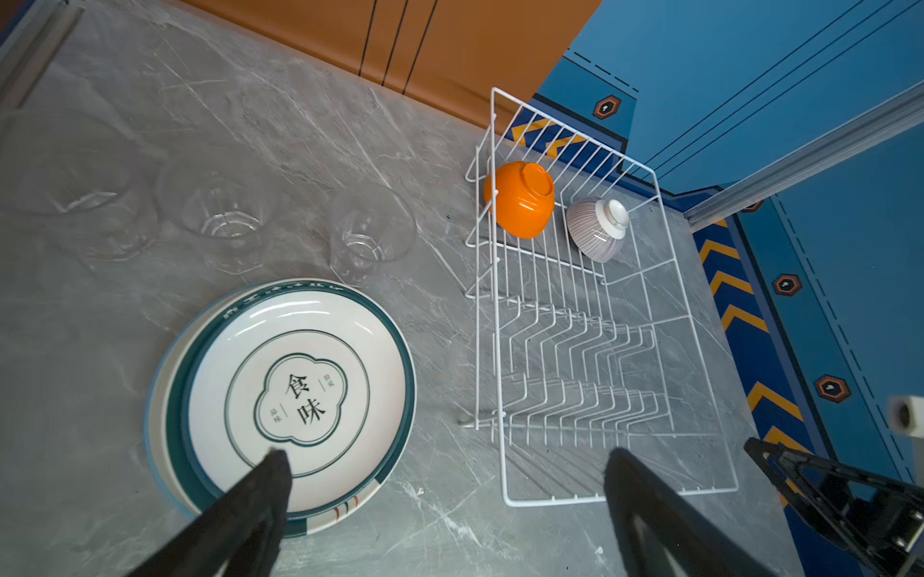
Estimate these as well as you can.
Does the plate located at 293,327 come after or before the image centre in a left-to-right scan?
=> Before
If the plate located at 293,327 swapped spots with whatever lies at the centre of the frame, would the plate located at 293,327 head right or left?
=> Right
